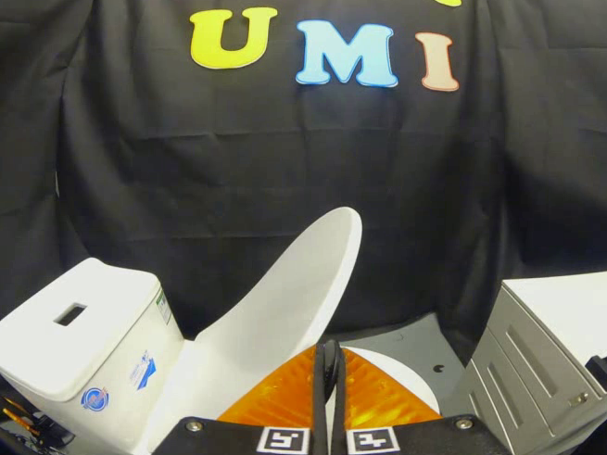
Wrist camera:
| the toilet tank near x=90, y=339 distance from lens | 0.298 m. |
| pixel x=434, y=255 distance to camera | 1.169 m. |
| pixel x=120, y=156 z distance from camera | 0.946 m. |
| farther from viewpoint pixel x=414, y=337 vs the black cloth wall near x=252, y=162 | Pixel x=414, y=337. |
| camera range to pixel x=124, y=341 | 0.334 m. |
